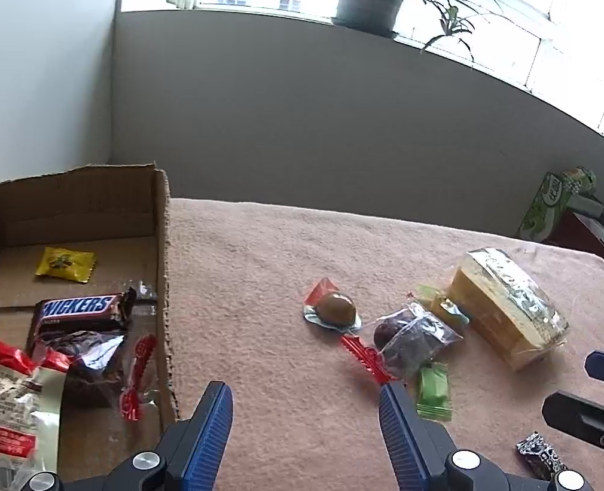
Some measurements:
depth to point (307, 59)	66.8 centimetres
viewer distance to point (100, 153)	64.0 centimetres
distance from camera to point (336, 42)	65.2 centimetres
nearer of point (416, 469) and point (576, 110)	point (416, 469)
depth to point (180, 202)	34.1 centimetres
